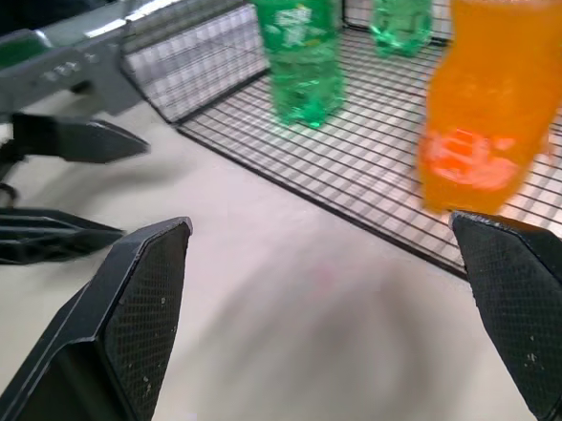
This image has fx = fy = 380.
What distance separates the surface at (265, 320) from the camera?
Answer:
~7.6 inches
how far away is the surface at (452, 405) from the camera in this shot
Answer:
~6.0 inches
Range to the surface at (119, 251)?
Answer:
~3.0 inches
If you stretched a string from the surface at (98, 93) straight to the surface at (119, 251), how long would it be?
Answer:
~13.6 inches
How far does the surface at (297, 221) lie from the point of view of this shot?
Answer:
~9.5 inches
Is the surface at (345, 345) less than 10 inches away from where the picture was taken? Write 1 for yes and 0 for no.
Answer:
1
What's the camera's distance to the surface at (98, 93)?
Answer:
~14.3 inches
